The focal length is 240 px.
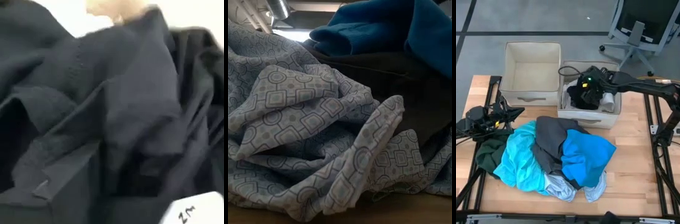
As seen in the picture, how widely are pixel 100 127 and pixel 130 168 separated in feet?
0.069

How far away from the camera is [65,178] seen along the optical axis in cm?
7.3

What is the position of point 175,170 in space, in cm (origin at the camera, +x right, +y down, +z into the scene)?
(2.6, 2.3, 9.5)

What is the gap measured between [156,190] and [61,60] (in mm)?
66

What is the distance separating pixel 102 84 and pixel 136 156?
32mm

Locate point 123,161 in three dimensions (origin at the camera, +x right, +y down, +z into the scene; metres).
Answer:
(0.005, 0.020, 0.096)

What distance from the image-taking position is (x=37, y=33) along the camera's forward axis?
0.376 feet

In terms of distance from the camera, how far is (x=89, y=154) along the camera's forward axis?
9.2 centimetres

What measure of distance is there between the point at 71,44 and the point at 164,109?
48 mm

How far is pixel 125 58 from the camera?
98 millimetres

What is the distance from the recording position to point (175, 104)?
0.092 metres

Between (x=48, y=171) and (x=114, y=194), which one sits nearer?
(x=48, y=171)

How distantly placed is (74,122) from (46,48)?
0.041m

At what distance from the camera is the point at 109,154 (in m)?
0.097

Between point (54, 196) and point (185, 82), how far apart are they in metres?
0.074

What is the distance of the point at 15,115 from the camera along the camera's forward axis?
101 millimetres

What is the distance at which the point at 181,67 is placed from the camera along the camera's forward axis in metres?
0.110

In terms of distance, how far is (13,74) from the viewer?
0.344 feet

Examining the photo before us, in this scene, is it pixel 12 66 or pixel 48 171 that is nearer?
pixel 48 171

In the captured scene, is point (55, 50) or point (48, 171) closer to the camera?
point (48, 171)

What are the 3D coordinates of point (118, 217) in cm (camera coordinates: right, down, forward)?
(0.3, 3.9, 8.9)
